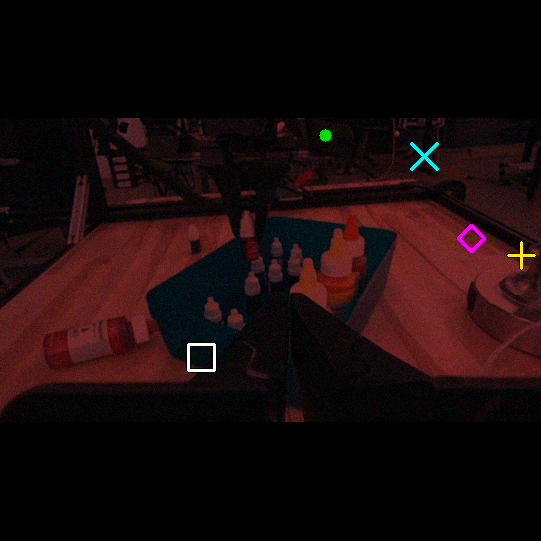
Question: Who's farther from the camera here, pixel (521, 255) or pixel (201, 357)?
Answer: pixel (521, 255)

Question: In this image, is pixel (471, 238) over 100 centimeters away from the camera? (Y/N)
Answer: N

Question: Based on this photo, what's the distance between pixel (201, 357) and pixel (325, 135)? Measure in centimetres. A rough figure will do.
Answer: 22

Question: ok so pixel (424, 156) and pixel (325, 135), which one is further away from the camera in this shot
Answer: pixel (424, 156)

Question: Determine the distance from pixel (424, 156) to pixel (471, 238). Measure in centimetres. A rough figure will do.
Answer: 346

